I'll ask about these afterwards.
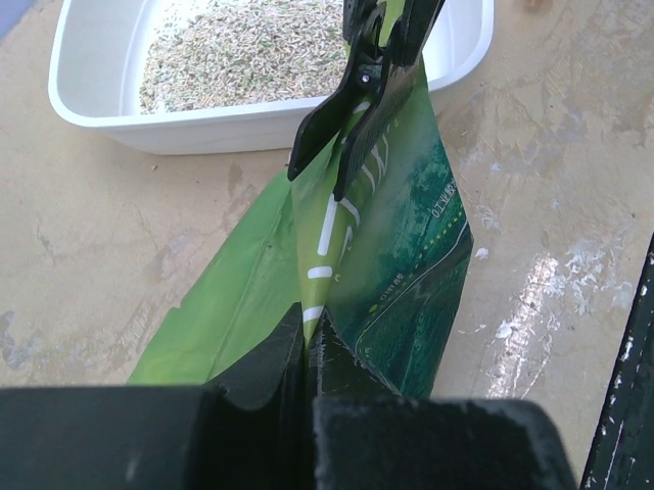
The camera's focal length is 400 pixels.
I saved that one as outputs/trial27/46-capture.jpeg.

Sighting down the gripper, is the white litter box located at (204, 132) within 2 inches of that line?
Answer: No
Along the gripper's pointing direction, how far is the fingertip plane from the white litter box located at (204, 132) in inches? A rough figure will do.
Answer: Looks like 8 inches.
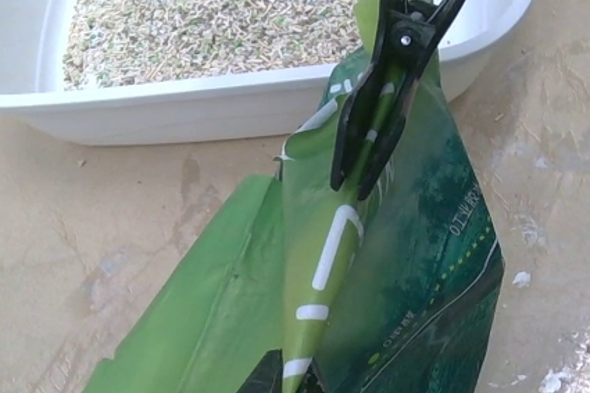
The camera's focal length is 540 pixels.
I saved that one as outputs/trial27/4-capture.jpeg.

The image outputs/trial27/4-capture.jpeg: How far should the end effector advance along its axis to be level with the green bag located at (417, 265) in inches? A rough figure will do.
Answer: Roughly 2 inches ahead of the tips.
